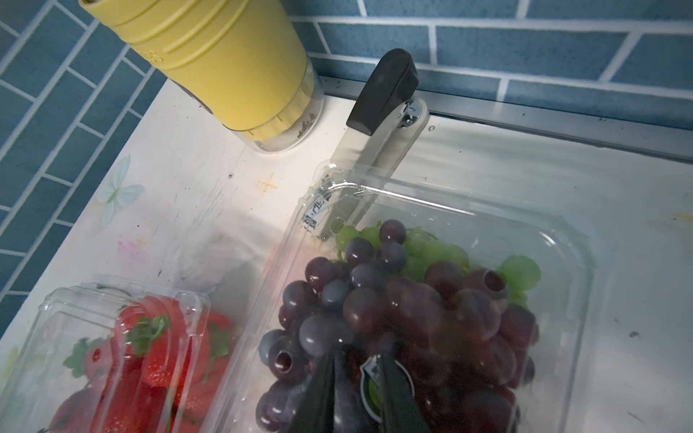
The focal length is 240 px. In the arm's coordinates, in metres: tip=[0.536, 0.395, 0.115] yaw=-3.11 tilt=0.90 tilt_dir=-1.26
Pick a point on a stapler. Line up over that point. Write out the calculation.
Stapler: pixel (379, 124)
Spot straight below the gripper: (355, 361)
Gap right in the picture ≈ 0.008 m
Gap up in the picture ≈ 0.146 m
Picture right, in the arm's axes = (cos(yaw), sin(yaw)) = (cos(-3.11), sin(-3.11)) = (-1.000, -0.032)
Picture up, in the arm's axes = (-sin(yaw), cos(yaw)) = (0.032, -1.000)
Move = gap right * picture right + gap up * picture up = 0.008 * (-1.000, -0.032) + 0.146 * (0.032, -1.000) = (-0.003, -0.146) m
Goal = tip + move = (0.536, 0.395) + (-0.003, -0.146) = (0.533, 0.249) m
Length of the move = sqrt((-0.003)^2 + (-0.146)^2) = 0.146 m
Lined up before the move (within 0.02 m)? 0.146 >= 0.02, so no
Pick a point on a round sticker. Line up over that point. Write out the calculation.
Round sticker: pixel (371, 382)
Spot straight below the gripper: (355, 361)
Gap right in the picture ≈ 0.007 m
Gap up in the picture ≈ -0.006 m
Picture right, in the arm's axes = (cos(yaw), sin(yaw)) = (cos(-3.11), sin(-3.11)) = (-1.000, -0.032)
Picture up, in the arm's axes = (-sin(yaw), cos(yaw)) = (0.032, -1.000)
Move = gap right * picture right + gap up * picture up = 0.007 * (-1.000, -0.032) + (-0.006) * (0.032, -1.000) = (-0.007, 0.006) m
Goal = tip + move = (0.536, 0.395) + (-0.007, 0.006) = (0.529, 0.401) m
Length of the move = sqrt((-0.007)^2 + 0.006^2) = 0.009 m
Lined up before the move (within 0.02 m)? 0.009 < 0.02, so yes
